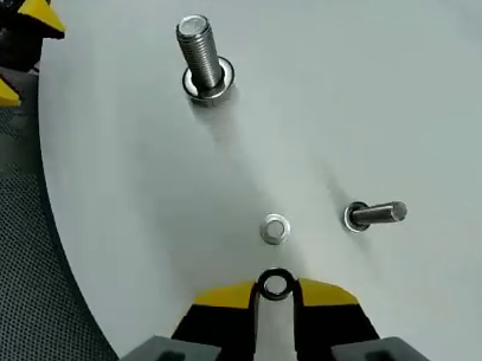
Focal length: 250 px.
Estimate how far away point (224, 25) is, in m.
0.192
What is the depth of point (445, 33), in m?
0.202
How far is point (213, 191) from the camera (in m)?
0.161
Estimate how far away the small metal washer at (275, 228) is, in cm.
15.8
